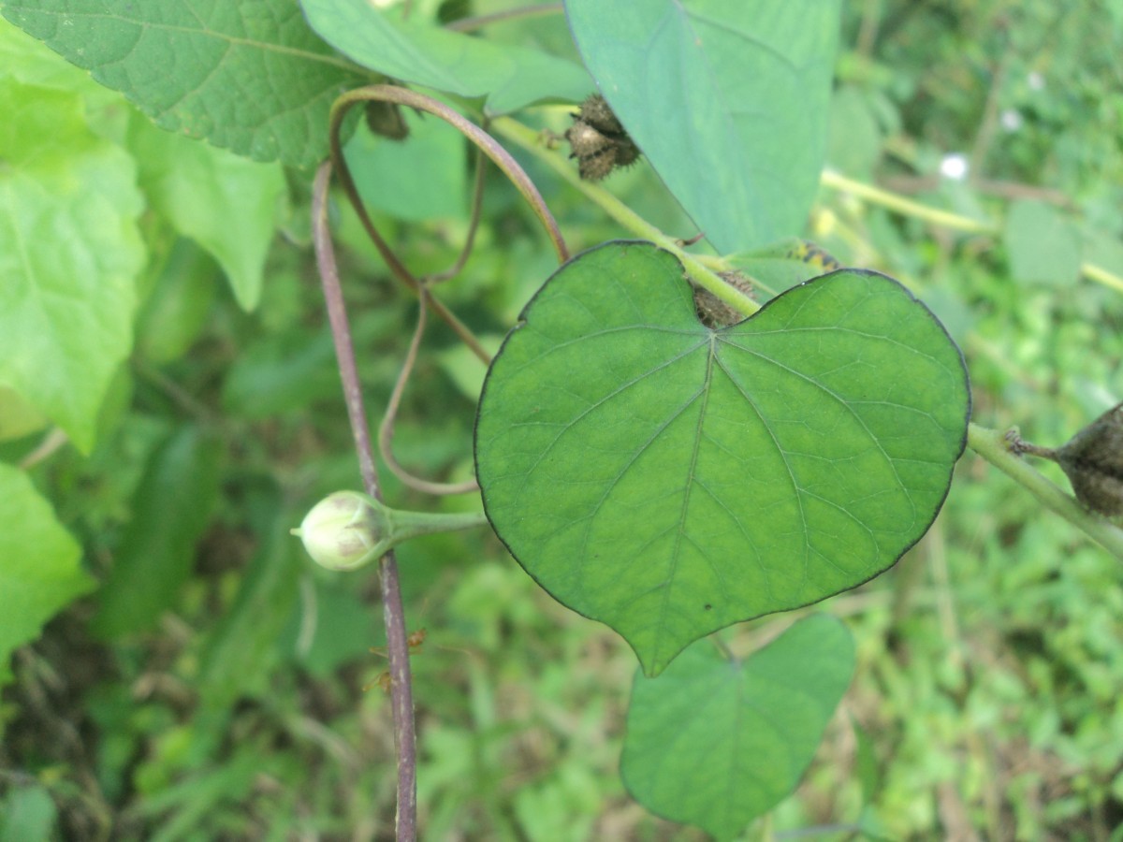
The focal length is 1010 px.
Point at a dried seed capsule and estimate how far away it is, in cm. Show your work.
Position in the image: (599, 140)
Edge pixels: (586, 99), (607, 173)
Apparent size = √((607 − 586)² + (173 − 99)²) = 77 px
Actual size ≈ 1.1 cm
Depth = focal length × actual size / apparent size = 1010 × 1.1 / 77 = 14.4 cm
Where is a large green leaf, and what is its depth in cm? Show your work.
Position in the image: (712, 444)
Edge pixels: (476, 465), (965, 421)
Apparent size = √((965 − 476)² + (465 − 421)²) = 491 px
Actual size ≈ 5.8 cm
Depth = focal length × actual size / apparent size = 1010 × 5.8 / 491 = 11.9 cm
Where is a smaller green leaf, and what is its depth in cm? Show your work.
Position in the image: (162, 532)
Edge pixels: (112, 638), (204, 431)
Apparent size = √((204 − 112)² + (638 − 431)²) = 227 px
Actual size ≈ 5.5 cm
Depth = focal length × actual size / apparent size = 1010 × 5.5 / 227 = 24.5 cm
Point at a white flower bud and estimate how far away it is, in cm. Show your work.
Position in the image: (342, 531)
Edge pixels: (304, 548), (380, 513)
Apparent size = √((380 − 304)² + (548 − 513)²) = 84 px
Actual size ≈ 1.1 cm
Depth = focal length × actual size / apparent size = 1010 × 1.1 / 84 = 13.2 cm
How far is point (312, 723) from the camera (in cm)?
33.2
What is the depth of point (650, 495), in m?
0.122
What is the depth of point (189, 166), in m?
0.173
